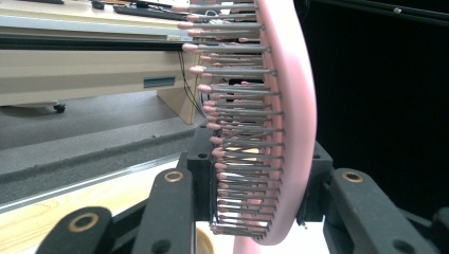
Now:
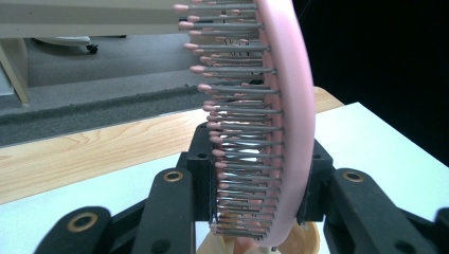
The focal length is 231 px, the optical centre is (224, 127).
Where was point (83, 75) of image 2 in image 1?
[49, 135]
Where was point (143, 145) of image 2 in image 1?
[104, 203]
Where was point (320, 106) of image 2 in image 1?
hidden
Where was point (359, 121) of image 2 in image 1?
hidden
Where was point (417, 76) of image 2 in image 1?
[341, 118]
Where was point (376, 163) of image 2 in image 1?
hidden
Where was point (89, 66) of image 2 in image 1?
[56, 125]
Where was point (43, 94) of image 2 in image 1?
[6, 158]
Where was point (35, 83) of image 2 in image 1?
out of view
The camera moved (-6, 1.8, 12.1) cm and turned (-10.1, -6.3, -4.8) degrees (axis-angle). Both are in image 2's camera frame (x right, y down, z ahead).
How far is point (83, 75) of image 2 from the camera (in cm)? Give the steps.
Same point in image 1: (49, 135)
Lens distortion: small
Corrected for the turn = (49, 135) rotated by (10.1, 6.3, 4.8) degrees = (86, 82)
Parallax in y = 82 - 75 = 7 px, too small to triangulate
Estimated depth ≈ 136.6 cm
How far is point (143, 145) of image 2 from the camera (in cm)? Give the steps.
Same point in image 1: (104, 203)
Lens distortion: small
Corrected for the turn = (104, 203) rotated by (10.1, 6.3, 4.8) degrees = (135, 149)
Parallax in x = 135 - 143 = -8 px, too small to triangulate
Estimated depth ≈ 31.7 cm
